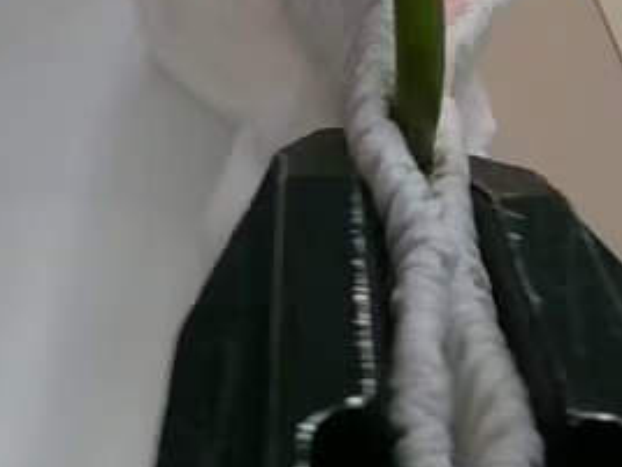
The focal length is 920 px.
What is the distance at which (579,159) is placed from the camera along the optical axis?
0.28 metres

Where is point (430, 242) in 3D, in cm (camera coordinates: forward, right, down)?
(6.8, 0.9, 0.1)

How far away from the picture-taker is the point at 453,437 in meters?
0.06

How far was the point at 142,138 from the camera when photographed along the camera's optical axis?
212 millimetres

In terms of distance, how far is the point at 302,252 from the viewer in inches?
2.60

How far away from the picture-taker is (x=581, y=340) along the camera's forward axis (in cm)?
6.2

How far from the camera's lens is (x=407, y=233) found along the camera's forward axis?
69 millimetres

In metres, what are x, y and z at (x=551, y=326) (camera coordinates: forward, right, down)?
(0.062, 0.016, 0.006)

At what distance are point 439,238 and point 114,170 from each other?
0.15m

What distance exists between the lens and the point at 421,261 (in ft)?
0.22

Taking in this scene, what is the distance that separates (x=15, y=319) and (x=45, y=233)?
0.02 m

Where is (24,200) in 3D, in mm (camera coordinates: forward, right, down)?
(209, -64, -8)

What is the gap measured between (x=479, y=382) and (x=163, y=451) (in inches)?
0.83

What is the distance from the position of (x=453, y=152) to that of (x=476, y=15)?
28mm

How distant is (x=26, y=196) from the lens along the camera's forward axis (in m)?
0.21

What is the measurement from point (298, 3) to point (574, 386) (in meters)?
0.06

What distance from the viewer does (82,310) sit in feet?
0.67
